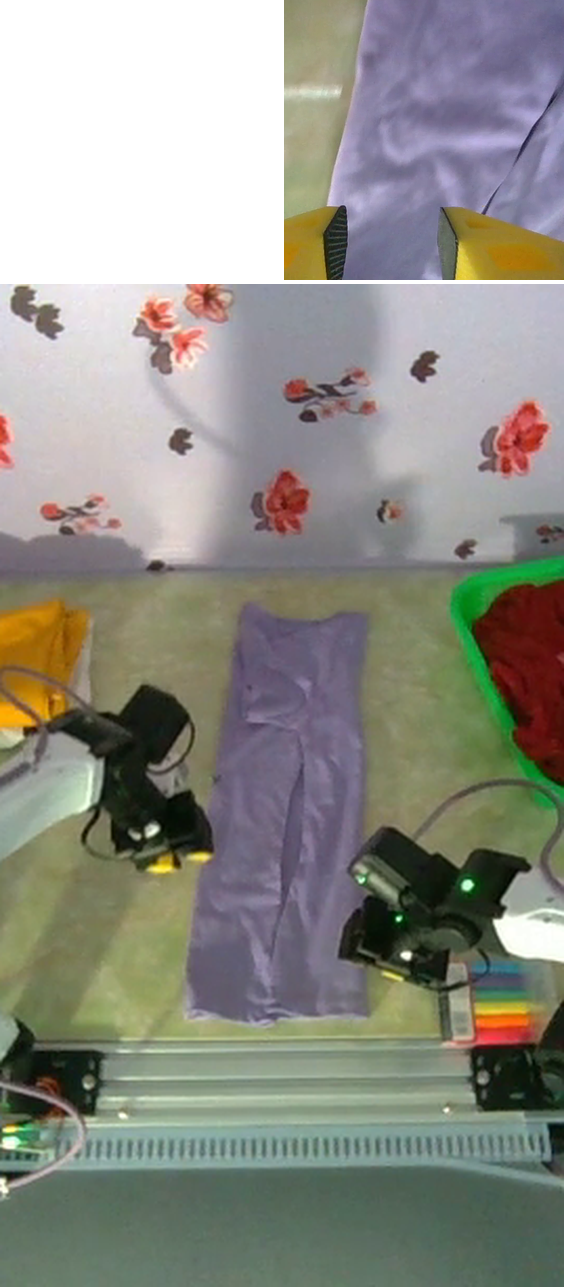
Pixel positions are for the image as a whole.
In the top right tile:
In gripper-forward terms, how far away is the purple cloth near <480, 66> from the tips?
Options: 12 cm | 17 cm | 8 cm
8 cm
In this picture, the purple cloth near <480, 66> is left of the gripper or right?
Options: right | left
right
